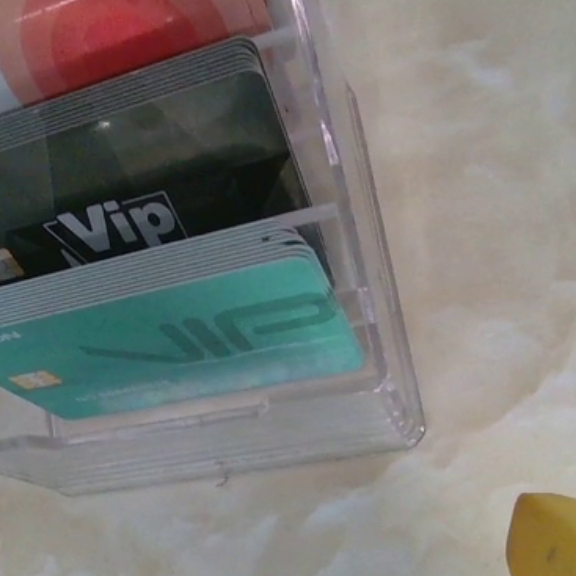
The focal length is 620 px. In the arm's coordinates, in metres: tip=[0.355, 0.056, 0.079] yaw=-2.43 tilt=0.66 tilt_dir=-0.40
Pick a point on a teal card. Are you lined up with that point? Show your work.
Teal card: pixel (259, 325)
Going straight down, the gripper lands at: (337, 461)
Offset right in the image: about -0.008 m
Offset up in the image: about 0.032 m
Image right, in the arm's axes = (cos(yaw), sin(yaw)) = (cos(-2.43), sin(-2.43)) = (-0.757, -0.653)
Image up, in the arm's axes = (-sin(yaw), cos(yaw)) = (0.653, -0.757)
Move = offset right * image right + offset up * image up = -0.008 * (-0.757, -0.653) + 0.032 * (0.653, -0.757) = (0.027, -0.019) m
Goal = tip + move = (0.355, 0.056) + (0.027, -0.019) = (0.382, 0.037) m
Length of the move = sqrt(0.027^2 + (-0.019)^2) = 0.033 m
Lined up (within 0.02 m)? 0.033 >= 0.02, so no
